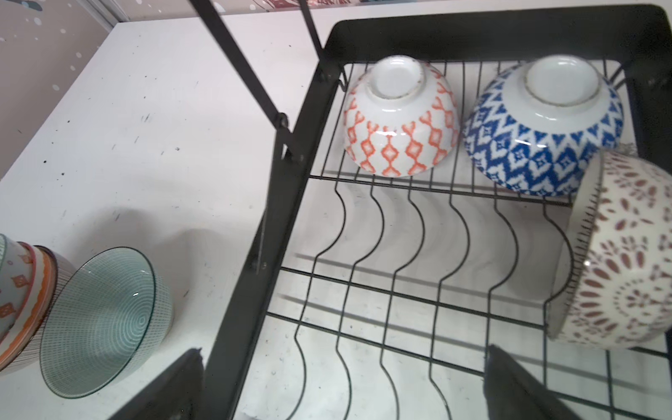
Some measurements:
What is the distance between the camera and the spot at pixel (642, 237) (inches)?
around 4.7 inches

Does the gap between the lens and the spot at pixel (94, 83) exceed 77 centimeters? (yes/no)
no

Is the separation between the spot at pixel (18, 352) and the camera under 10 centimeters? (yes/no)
no

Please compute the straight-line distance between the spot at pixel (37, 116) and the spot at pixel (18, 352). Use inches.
around 19.6 inches

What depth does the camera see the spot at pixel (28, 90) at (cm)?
around 53.2 centimeters

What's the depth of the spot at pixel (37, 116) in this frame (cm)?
around 54.9 centimeters

